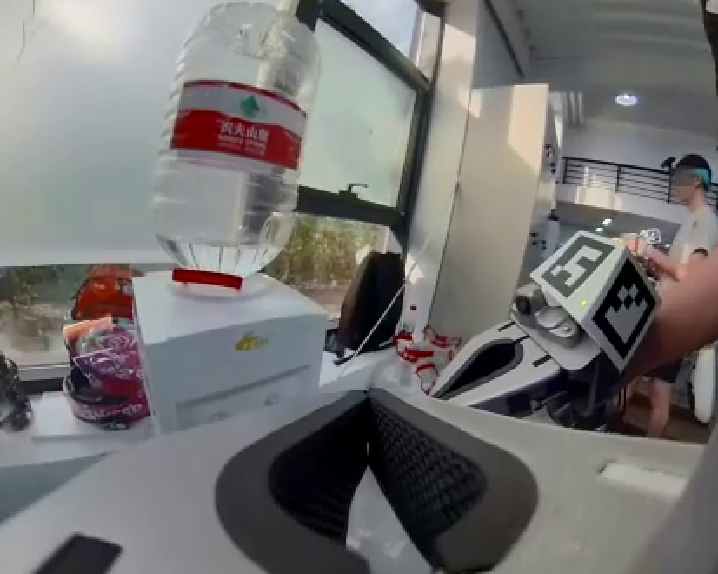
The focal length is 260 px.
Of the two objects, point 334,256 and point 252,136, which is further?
point 334,256

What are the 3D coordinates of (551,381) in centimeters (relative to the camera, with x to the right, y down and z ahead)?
(13.4, 7.0, 15.6)

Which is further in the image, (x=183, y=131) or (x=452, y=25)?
(x=452, y=25)

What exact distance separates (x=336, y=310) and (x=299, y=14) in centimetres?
144.2

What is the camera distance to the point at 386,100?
1183 millimetres

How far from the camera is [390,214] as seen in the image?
1473 mm

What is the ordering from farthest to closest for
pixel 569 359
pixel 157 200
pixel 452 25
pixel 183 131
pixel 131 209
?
pixel 452 25 > pixel 131 209 > pixel 157 200 > pixel 183 131 > pixel 569 359

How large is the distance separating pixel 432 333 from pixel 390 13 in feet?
6.14

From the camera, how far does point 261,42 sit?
279 mm

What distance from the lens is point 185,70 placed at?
0.27m

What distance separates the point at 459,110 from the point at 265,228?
56.73 inches

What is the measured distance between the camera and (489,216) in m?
1.22

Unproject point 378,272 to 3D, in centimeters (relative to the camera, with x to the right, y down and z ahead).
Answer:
(9.1, -7.0, 124.9)

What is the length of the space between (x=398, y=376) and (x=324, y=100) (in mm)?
1242

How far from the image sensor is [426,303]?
149.6 cm

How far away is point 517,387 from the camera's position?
0.542ft

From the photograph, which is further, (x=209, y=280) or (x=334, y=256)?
(x=334, y=256)

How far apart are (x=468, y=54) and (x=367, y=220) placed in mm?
1217

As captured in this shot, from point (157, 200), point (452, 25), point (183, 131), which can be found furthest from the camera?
point (452, 25)

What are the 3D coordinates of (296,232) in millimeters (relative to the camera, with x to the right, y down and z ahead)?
(-291, -250, 1173)

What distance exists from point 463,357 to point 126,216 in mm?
982

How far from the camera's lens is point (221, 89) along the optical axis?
0.900 ft

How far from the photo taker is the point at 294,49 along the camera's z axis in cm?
31.0
